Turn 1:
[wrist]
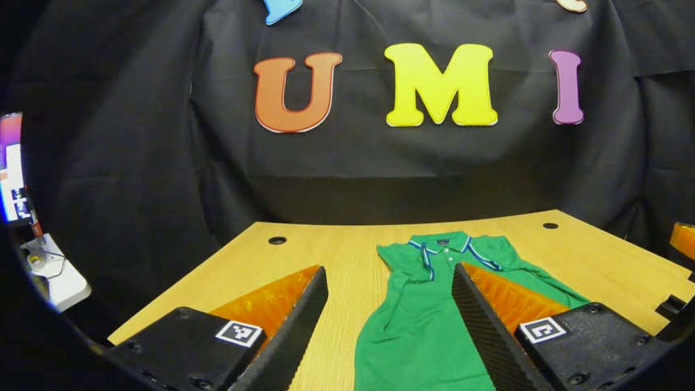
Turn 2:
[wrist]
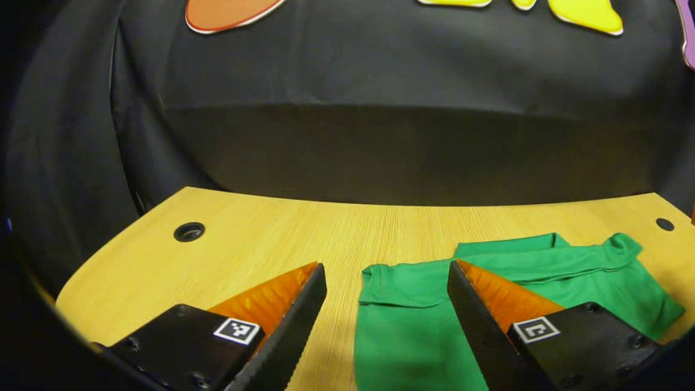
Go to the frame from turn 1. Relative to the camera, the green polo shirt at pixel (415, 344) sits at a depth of 31 centimetres.
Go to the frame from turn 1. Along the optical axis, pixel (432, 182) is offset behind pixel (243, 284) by 26 centimetres.
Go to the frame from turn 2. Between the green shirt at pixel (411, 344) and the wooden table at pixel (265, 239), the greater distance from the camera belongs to the wooden table.
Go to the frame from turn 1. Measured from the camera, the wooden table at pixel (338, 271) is 53 centimetres away.
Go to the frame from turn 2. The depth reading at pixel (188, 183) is 47 centimetres.
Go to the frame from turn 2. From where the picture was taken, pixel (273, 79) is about 33 centimetres away.
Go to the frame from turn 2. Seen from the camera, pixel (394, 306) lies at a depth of 22 centimetres.
